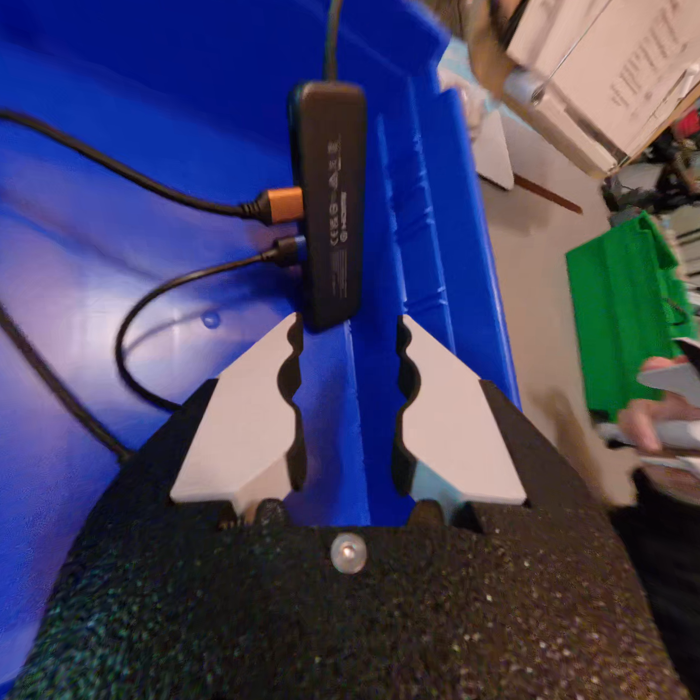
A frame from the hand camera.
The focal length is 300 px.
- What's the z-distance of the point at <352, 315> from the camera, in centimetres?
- 20.4 centimetres
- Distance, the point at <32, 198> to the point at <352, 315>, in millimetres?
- 164 millimetres
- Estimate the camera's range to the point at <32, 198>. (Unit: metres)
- 0.131 metres
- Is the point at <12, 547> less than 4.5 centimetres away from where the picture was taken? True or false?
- false
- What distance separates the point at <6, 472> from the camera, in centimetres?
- 11.2 centimetres
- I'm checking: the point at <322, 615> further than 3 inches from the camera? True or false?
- false
